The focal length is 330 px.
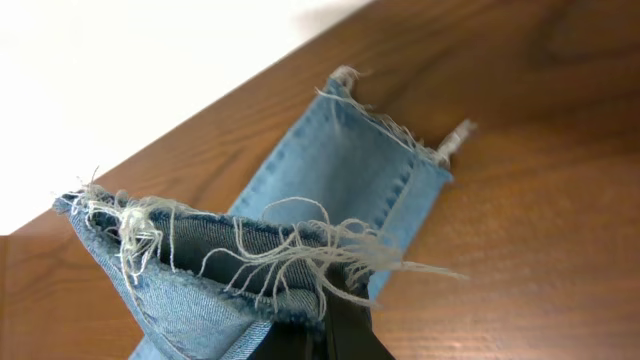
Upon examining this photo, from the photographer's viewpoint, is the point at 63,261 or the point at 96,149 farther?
the point at 63,261

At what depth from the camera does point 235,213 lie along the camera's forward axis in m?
0.31

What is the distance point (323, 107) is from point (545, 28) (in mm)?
152

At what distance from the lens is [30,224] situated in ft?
2.20

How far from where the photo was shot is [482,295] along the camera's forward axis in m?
0.19

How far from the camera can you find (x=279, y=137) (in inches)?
11.50

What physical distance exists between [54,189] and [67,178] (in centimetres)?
6.5

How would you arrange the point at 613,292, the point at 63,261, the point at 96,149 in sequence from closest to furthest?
the point at 613,292 → the point at 96,149 → the point at 63,261

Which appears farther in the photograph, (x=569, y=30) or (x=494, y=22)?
(x=494, y=22)

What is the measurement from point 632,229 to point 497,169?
65 mm

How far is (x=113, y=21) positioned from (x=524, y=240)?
11.76 inches

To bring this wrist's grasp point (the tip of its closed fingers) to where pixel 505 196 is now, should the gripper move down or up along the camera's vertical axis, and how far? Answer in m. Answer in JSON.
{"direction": "up", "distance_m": 0.024}

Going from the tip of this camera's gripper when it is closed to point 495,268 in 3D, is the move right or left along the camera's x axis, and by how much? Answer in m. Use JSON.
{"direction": "right", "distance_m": 0.104}

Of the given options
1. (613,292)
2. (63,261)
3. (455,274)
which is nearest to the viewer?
(613,292)

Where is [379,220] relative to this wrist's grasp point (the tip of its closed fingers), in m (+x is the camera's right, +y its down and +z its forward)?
(0.044, -0.005, 0.133)

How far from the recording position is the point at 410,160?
0.22m

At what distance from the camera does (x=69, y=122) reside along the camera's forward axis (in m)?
0.34

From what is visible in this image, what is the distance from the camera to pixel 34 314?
1.998 ft

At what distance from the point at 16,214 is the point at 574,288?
843mm

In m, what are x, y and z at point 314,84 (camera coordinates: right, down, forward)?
(-0.002, -0.080, 0.275)

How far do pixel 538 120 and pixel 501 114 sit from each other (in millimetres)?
19

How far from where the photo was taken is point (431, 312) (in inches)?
8.07

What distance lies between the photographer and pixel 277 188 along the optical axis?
28.5 centimetres

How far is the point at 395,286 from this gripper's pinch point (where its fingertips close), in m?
0.14

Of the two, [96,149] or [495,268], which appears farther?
[96,149]

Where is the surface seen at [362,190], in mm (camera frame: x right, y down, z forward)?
(33, 9, 239)

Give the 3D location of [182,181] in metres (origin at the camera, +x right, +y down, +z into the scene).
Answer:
(-0.154, 0.003, 0.371)
